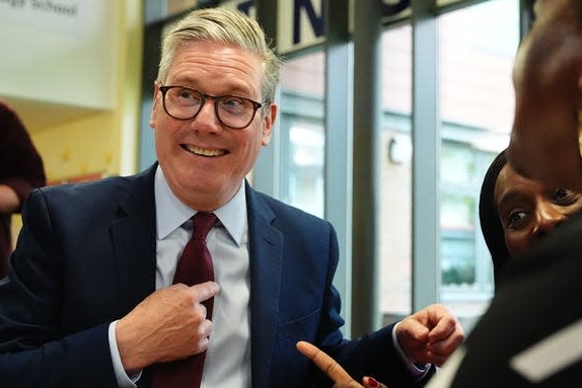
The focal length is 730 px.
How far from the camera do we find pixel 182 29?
168 centimetres

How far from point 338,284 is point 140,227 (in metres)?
3.06

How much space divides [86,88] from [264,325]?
491 centimetres

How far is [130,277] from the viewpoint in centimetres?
149

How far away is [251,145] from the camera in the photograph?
1.71 meters

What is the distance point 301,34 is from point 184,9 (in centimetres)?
159

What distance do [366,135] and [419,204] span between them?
0.50m

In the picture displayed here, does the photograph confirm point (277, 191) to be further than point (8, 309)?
Yes

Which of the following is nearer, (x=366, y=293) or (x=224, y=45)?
(x=224, y=45)

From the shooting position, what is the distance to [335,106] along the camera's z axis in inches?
184

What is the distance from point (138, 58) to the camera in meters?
6.29

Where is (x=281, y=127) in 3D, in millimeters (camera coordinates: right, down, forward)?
(-74, -515, 5659)

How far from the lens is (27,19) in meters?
5.72

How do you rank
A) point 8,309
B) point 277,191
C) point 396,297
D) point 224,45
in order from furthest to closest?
point 396,297 → point 277,191 → point 224,45 → point 8,309

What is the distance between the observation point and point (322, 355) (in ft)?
4.57

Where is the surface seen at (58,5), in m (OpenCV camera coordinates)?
(-1.86, -1.51, 5.86)

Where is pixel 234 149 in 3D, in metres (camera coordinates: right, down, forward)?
(-0.13, -0.10, 1.67)

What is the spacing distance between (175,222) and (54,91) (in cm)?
461

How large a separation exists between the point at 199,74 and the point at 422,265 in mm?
2738

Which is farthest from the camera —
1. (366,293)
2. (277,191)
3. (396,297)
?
(396,297)

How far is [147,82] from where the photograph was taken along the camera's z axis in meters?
6.19

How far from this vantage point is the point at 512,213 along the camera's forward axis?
1197mm

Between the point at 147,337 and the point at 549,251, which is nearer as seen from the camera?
the point at 549,251
